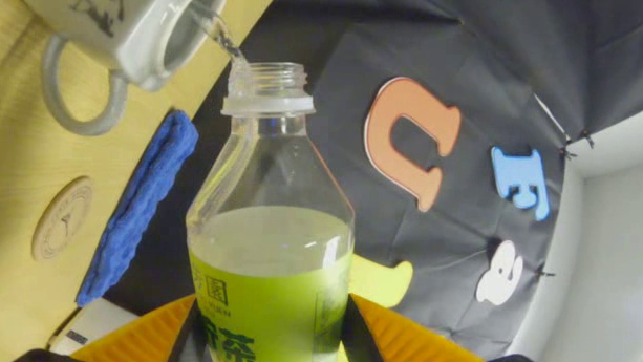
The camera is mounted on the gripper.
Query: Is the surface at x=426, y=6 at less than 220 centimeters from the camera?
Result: yes
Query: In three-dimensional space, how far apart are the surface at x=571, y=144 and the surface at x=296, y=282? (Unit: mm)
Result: I get 1888 millimeters.
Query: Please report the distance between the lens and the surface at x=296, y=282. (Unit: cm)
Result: Roughly 10.1 centimeters.
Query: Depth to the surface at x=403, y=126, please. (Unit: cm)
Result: The camera is 88.3 centimeters from the surface at x=403, y=126.
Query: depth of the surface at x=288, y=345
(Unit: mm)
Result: Somewhere near 107 millimeters.
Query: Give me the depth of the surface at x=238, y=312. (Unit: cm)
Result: Looks like 10.3 centimeters.
